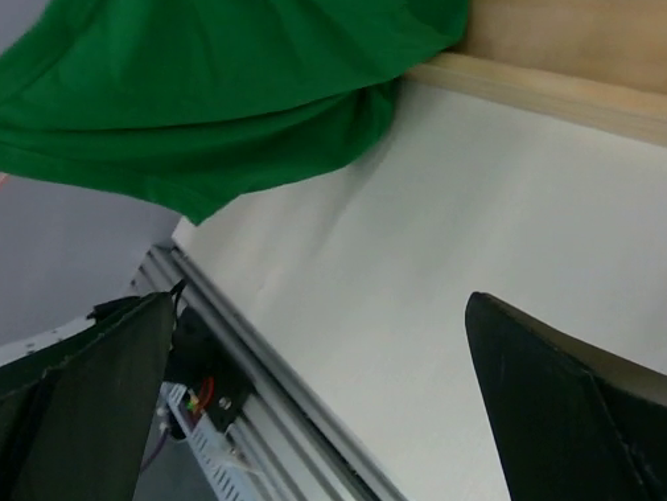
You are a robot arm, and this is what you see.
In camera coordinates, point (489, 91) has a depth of 19 inches.
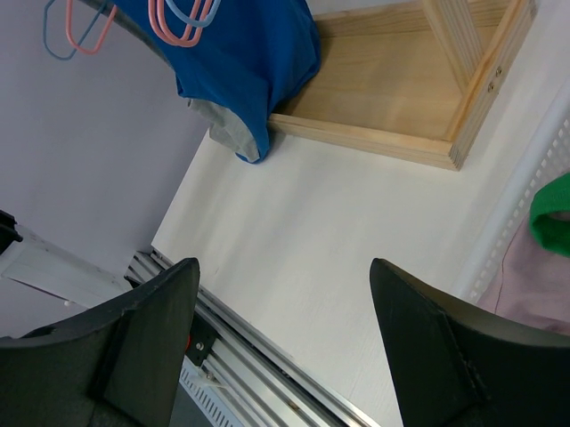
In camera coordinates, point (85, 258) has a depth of 33 inches.
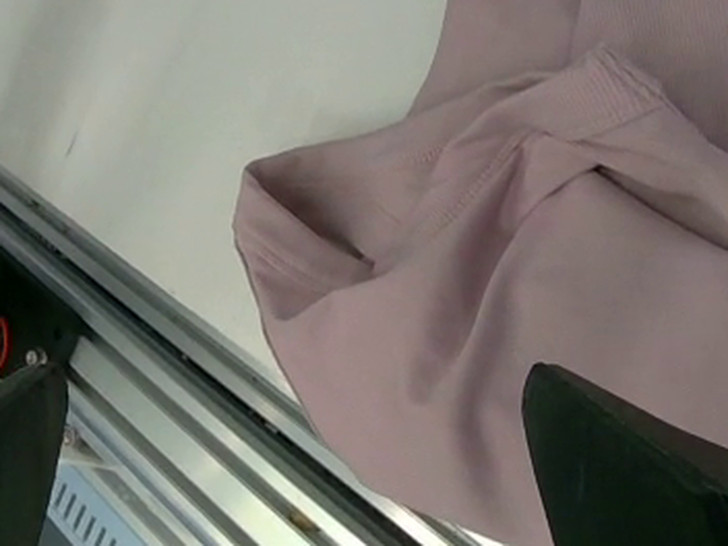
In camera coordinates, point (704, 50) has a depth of 13 inches.
